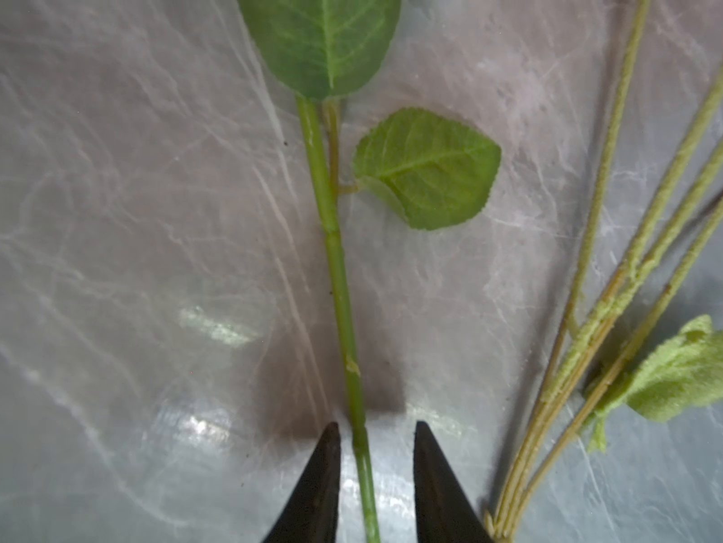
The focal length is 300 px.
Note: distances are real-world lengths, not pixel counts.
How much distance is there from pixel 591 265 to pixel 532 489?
83 millimetres

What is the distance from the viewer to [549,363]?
0.363ft

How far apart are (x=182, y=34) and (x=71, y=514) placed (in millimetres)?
133

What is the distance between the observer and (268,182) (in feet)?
0.299

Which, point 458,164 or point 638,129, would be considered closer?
point 458,164

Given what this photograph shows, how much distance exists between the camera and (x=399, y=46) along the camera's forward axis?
9.1cm

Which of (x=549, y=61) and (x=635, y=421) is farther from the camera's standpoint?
(x=635, y=421)

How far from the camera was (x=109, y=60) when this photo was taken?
83mm

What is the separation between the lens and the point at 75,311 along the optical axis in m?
0.089

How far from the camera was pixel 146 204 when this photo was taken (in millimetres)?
88

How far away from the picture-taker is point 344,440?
0.104 meters

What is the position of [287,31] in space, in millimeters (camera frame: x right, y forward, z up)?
(-17, 72, 53)

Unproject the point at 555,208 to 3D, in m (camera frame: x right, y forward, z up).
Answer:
(0.069, 0.104, 0.021)

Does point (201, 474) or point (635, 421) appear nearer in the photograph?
point (201, 474)

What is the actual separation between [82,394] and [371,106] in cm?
11.5

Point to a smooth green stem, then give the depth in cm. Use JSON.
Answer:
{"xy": [337, 282], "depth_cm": 9.6}

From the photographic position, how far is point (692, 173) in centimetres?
11.0

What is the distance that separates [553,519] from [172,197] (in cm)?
17.5
